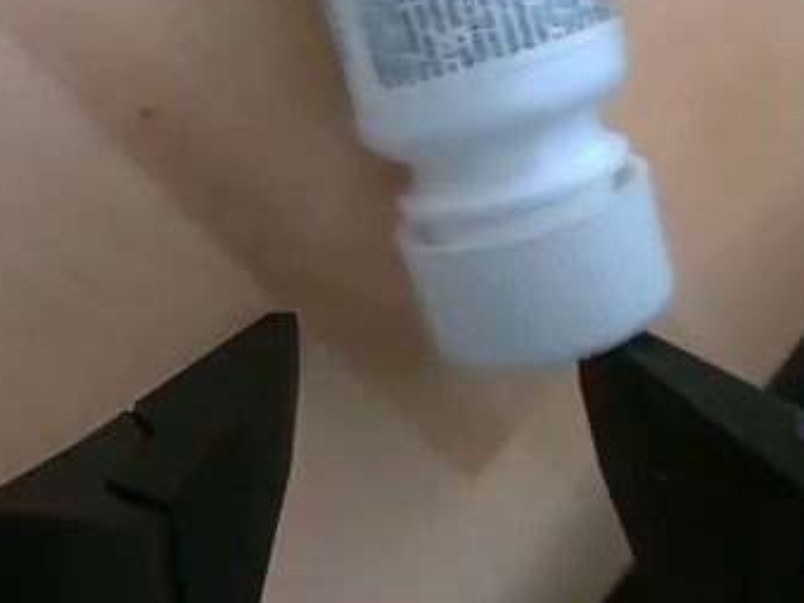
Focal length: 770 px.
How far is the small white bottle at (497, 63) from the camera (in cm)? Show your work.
Physical size ≈ 3.1 cm
Edges: (354, 99), (621, 34)
Size in the image = √((621 − 354)² + (99 − 34)²) = 275 px
Depth = focal length × physical size ÷ size in the image = 770 × 3.1 ÷ 275 = 8.7 cm
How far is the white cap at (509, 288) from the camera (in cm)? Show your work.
Physical size ≈ 3.0 cm
Edges: (425, 316), (662, 240)
Size in the image = √((662 − 425)² + (316 − 240)²) = 249 px
Depth = focal length × physical size ÷ size in the image = 770 × 3.0 ÷ 249 = 9.3 cm
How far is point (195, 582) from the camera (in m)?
0.064
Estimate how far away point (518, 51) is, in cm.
8.4
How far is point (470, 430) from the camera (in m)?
0.124
